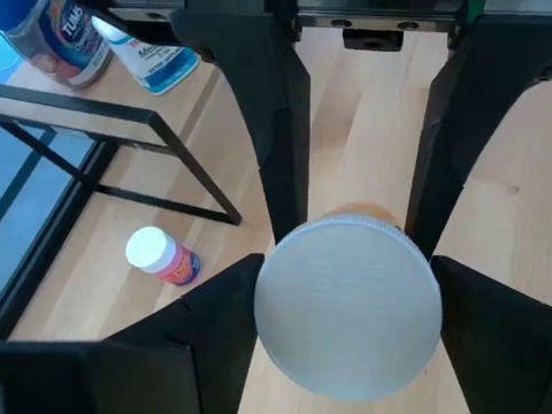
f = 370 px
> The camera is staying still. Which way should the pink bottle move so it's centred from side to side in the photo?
Right.
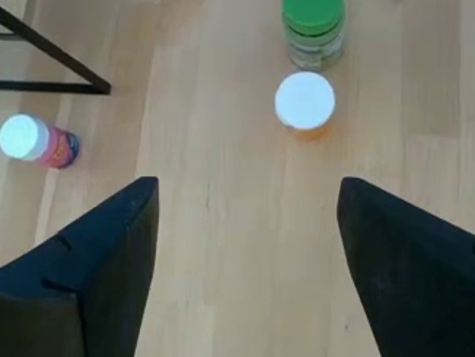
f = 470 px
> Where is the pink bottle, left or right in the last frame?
Left.
